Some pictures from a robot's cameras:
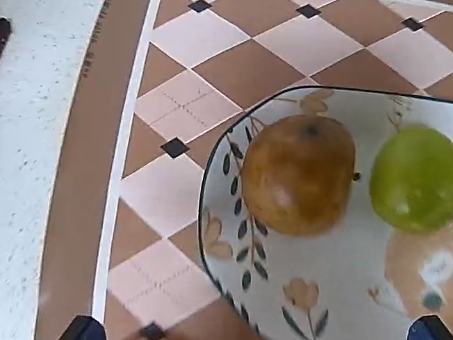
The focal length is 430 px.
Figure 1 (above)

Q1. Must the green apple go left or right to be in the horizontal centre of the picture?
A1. Left

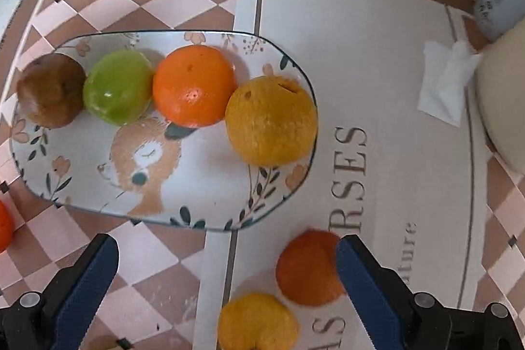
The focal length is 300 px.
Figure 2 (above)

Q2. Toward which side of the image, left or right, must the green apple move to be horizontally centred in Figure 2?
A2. Right

